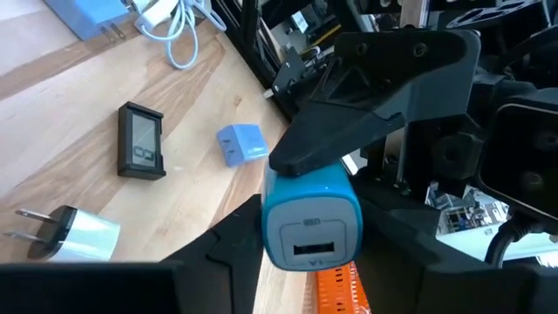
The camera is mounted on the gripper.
In a depth map from this camera where larger values mean farther, would the black digital clock have a larger value than the black rectangle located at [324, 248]? Answer: Yes
If the picture were mirrored vertically, on which side of the black rectangle would the black digital clock show up, right or left? Answer: Left
If a wipe transition reveals the image starting from the right edge, is the gripper revealed before or after the black digital clock? Answer: Before
Counting pixel rows from the top of the image, which of the black rectangle or the black digital clock has the higher row index? Answer: The black rectangle
Would an on-camera flash light the black digital clock less strongly than the black rectangle? Answer: Yes
